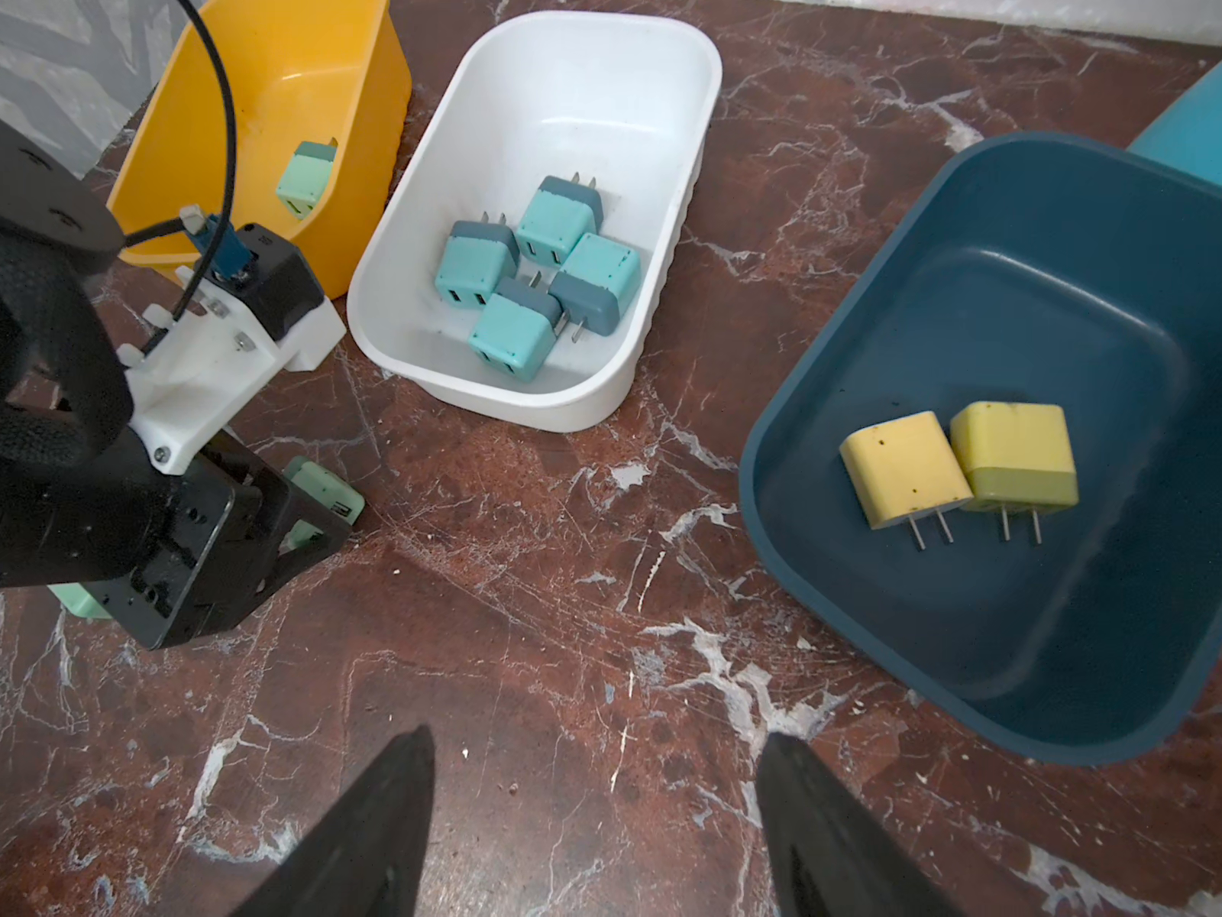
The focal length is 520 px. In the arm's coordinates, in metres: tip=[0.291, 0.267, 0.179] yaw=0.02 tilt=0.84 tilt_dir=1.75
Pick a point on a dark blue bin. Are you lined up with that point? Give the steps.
Dark blue bin: at (1066, 651)
Going straight down, the gripper lands at: (656, 705)
Offset right in the image ≈ 0.179 m
Offset up in the image ≈ 0.023 m
Image right, in the arm's axes = (cos(yaw), sin(yaw)) = (cos(0.02), sin(0.02)) = (1.000, 0.020)
Image up, in the arm's axes = (-sin(yaw), cos(yaw)) = (-0.020, 1.000)
Move = offset right * image right + offset up * image up = 0.179 * (1.000, 0.020) + 0.023 * (-0.020, 1.000) = (0.179, 0.027) m
Goal = tip + move = (0.291, 0.267) + (0.179, 0.027) = (0.470, 0.294) m
Length of the move = sqrt(0.179^2 + 0.027^2) = 0.181 m
Lined up (within 0.02 m)? 0.181 >= 0.02, so no
